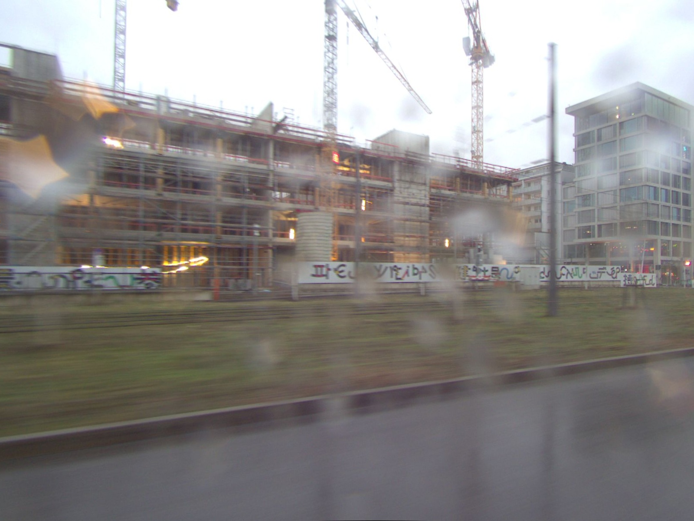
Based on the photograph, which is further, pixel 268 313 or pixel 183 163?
pixel 183 163

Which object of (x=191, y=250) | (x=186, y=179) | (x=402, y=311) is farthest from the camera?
(x=191, y=250)

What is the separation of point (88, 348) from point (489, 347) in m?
7.55

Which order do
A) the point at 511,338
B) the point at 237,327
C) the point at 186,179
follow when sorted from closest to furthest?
the point at 511,338
the point at 237,327
the point at 186,179

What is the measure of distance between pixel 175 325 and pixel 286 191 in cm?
4563

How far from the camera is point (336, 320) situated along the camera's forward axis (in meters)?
14.3

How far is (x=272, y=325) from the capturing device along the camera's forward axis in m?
12.8

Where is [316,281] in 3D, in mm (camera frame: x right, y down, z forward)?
(-2917, 2022, 41893)

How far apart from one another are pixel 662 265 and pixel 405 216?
51.6m

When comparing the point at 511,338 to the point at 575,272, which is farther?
the point at 575,272

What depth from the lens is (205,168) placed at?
45.6m

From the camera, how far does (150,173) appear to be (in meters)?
40.2

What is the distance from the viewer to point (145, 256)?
45.8 metres

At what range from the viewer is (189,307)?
20.4 m

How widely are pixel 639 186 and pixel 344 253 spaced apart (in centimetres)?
5840

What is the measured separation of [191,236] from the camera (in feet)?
142

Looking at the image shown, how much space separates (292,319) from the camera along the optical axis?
14761mm

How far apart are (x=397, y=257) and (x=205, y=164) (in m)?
24.9

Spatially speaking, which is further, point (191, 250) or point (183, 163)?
point (191, 250)

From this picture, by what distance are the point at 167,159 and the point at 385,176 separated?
82.5 feet

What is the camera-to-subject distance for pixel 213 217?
1671 inches

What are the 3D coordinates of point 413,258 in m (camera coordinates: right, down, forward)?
(8.77, -0.33, 55.87)

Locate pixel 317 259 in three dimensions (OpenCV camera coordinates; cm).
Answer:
(-285, -4, 4198)
